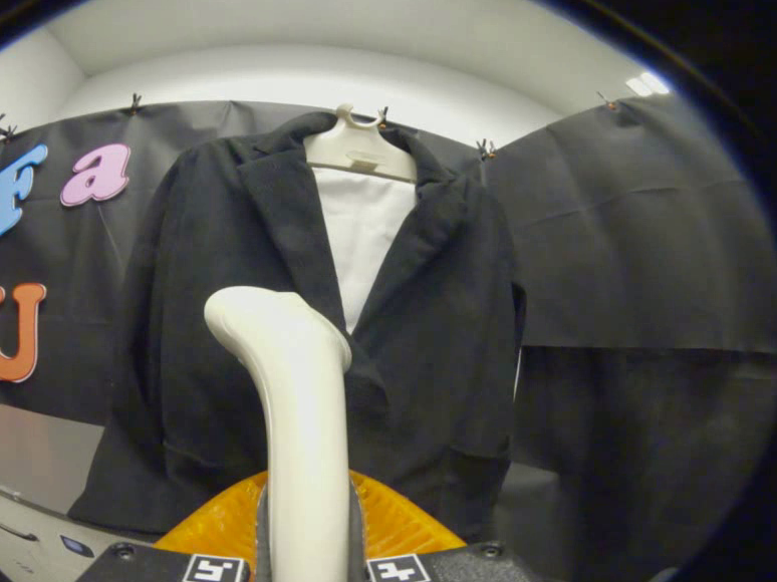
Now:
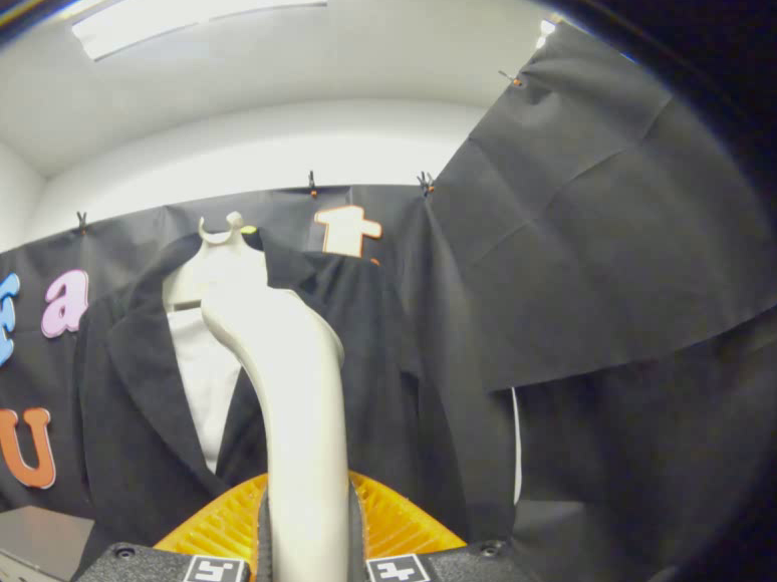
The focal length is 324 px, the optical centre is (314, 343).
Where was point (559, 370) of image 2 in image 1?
[576, 338]
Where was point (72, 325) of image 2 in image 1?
[100, 195]
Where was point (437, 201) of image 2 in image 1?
[493, 167]
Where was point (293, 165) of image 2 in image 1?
[363, 100]
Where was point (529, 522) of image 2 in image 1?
[509, 485]
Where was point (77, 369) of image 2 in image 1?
[168, 206]
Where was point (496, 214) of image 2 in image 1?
[553, 194]
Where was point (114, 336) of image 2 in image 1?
[250, 172]
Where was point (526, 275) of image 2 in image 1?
[567, 251]
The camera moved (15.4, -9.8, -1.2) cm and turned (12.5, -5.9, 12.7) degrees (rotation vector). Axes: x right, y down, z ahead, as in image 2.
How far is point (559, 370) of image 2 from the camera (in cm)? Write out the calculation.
In image 1: (576, 338)
Lens distortion: too large to triangulate
Estimated depth ~ 50.3 cm
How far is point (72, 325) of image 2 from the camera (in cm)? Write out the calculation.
In image 1: (100, 195)
Lens distortion: too large to triangulate
Estimated depth ~ 75.1 cm
